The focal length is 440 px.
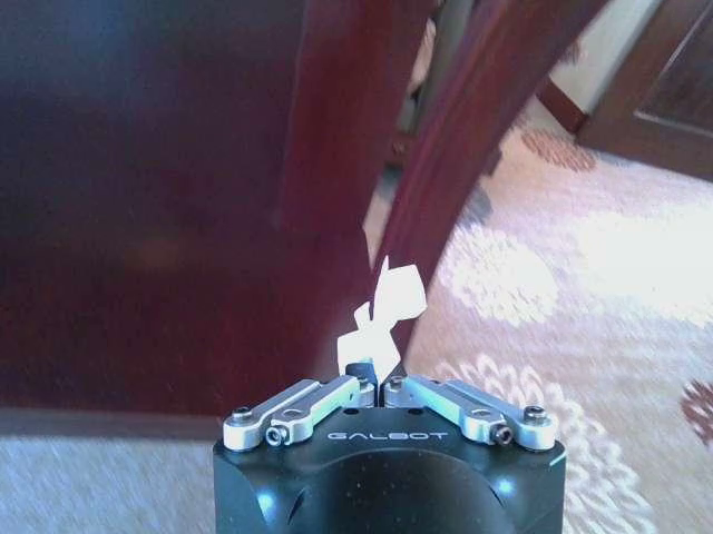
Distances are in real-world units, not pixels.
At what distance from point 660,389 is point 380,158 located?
0.764 metres

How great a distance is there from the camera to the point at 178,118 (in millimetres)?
735

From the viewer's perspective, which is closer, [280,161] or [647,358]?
[280,161]

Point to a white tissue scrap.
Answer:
(386, 316)

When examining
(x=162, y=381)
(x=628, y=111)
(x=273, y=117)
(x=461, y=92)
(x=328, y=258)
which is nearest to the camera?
(x=461, y=92)

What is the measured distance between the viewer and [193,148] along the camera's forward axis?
77.2 cm

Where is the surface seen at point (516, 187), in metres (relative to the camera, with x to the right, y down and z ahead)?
(0.523, -0.263, 1.390)

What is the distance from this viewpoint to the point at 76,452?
59.2cm

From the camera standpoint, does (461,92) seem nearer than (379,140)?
Yes

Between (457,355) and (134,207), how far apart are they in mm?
686

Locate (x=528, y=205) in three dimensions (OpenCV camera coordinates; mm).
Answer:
(537, -196, 1327)

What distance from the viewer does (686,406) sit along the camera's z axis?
0.898 meters

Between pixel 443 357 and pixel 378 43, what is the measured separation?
1.873ft

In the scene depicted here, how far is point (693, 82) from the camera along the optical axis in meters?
1.540

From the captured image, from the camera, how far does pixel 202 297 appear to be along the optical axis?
0.742 meters

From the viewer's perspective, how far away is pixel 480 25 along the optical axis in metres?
0.326

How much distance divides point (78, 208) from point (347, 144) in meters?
0.509

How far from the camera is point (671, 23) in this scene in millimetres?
1444
